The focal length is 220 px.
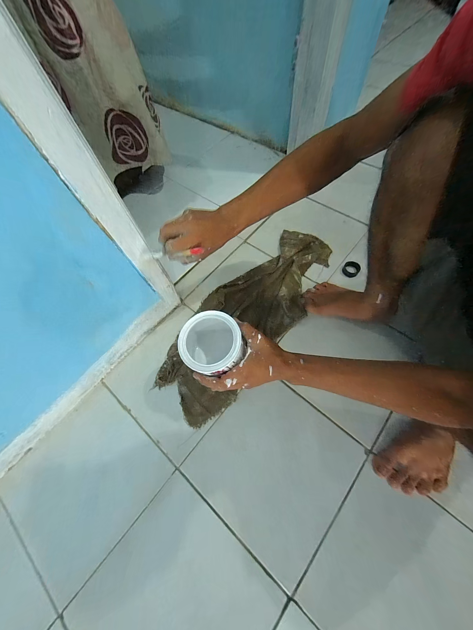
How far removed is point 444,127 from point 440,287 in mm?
219

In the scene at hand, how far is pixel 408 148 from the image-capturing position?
246 millimetres

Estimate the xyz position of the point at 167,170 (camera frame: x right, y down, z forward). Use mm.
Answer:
(-284, -596, 922)

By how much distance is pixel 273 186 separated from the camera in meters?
0.410

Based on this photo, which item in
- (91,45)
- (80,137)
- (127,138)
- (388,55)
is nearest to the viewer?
(80,137)

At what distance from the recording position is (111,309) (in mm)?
503

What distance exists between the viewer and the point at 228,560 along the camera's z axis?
0.464m

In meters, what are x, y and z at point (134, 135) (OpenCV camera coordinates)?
(-0.333, -0.586, 0.732)

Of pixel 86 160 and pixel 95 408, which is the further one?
pixel 95 408

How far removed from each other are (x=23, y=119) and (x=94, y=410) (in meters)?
0.576

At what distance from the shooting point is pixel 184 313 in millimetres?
676

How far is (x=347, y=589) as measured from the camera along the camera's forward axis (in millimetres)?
414

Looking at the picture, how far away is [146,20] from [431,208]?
130.6cm

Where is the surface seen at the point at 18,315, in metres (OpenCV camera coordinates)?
(-0.378, 0.000, 0.389)

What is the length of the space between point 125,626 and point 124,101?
48.70 inches

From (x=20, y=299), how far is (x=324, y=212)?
828mm

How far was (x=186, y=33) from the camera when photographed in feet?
2.591

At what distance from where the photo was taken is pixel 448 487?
45.4cm

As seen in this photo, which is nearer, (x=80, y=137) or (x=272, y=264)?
(x=80, y=137)

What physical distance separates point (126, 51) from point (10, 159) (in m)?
0.655

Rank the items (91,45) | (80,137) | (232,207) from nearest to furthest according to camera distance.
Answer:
(80,137)
(232,207)
(91,45)

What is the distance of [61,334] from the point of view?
18.21 inches
